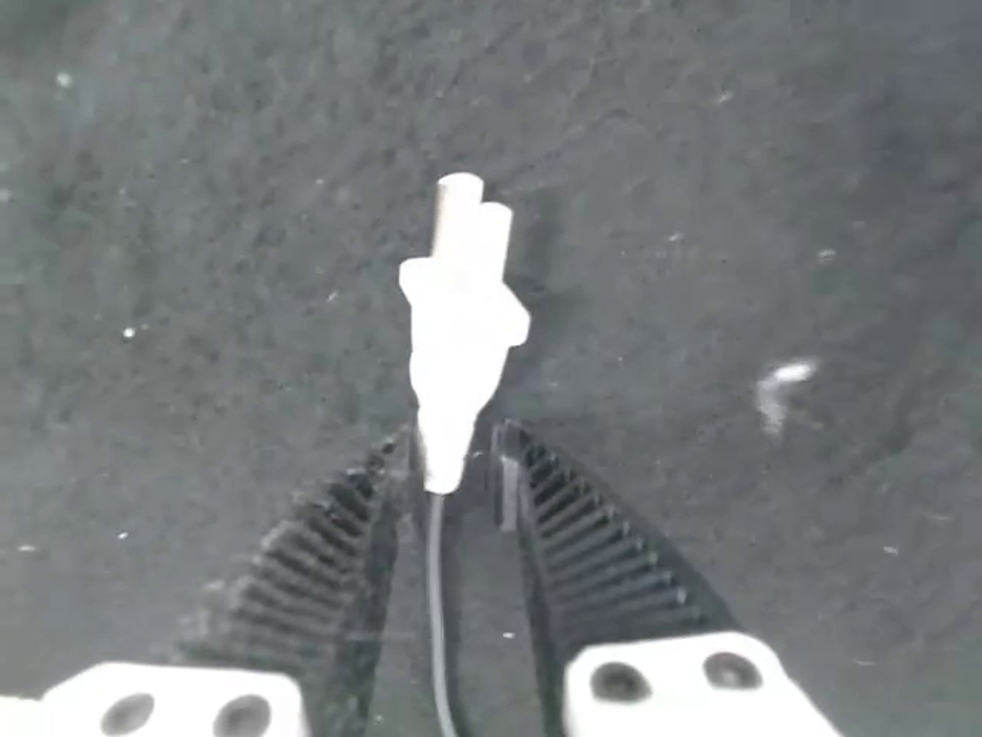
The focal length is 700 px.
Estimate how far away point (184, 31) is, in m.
0.101
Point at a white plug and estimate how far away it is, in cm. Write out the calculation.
Location: (468, 318)
Edge pixels: (412, 338), (528, 325)
Apparent span = √((528 − 412)² + (338 − 325)²) = 117 px
True span ≈ 1.9 cm
Depth = focal length × true span ÷ apparent span = 700 × 1.9 ÷ 117 = 11.4 cm
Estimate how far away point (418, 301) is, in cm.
11.1
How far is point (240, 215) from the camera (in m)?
0.112
